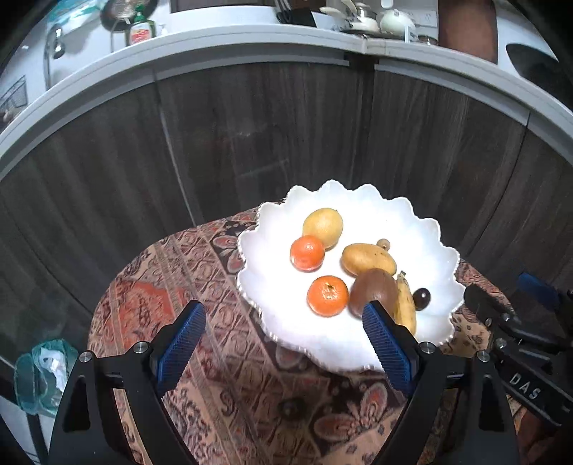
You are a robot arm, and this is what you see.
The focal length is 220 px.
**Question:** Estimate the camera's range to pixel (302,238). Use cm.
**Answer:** 28.0 cm.

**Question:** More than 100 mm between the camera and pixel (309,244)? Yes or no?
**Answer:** Yes.

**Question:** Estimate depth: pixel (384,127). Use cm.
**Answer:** 41.7 cm.

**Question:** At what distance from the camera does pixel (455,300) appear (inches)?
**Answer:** 7.5 in.

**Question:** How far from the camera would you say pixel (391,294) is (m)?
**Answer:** 0.216 m.

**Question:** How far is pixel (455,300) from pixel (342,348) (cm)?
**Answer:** 14.4 cm.

